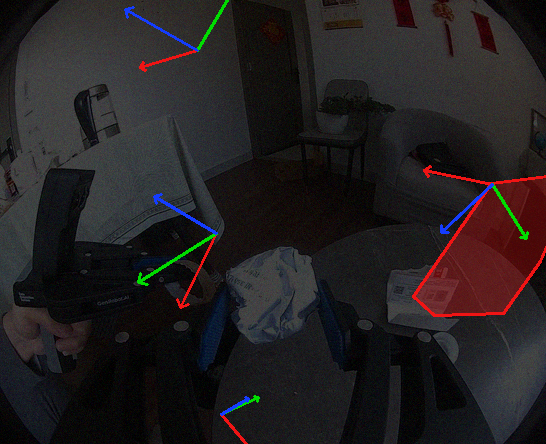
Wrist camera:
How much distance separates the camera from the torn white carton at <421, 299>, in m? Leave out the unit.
0.168
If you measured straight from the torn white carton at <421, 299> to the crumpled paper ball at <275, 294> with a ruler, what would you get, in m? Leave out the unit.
0.172
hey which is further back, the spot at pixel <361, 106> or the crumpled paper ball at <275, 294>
spot at pixel <361, 106>
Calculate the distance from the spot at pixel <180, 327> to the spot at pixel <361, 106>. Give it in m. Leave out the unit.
1.438
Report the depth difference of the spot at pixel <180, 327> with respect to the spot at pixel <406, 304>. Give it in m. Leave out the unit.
-0.106
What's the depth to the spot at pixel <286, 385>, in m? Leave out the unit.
0.143
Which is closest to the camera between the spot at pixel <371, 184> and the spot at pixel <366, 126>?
spot at pixel <366, 126>
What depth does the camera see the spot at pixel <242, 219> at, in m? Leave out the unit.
1.318
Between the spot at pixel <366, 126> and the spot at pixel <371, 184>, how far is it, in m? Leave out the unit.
0.490
